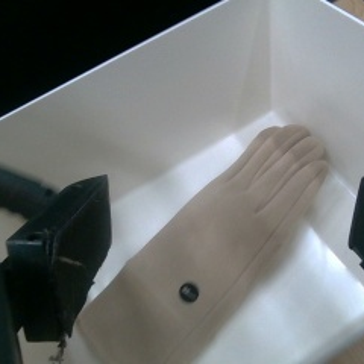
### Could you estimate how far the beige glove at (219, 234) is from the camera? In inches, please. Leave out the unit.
10.1

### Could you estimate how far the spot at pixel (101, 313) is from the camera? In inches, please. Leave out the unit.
10.0

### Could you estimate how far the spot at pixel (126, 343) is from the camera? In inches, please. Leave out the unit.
9.4

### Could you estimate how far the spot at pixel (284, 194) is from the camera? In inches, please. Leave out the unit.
9.9

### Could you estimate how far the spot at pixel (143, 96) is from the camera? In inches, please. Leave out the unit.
10.3

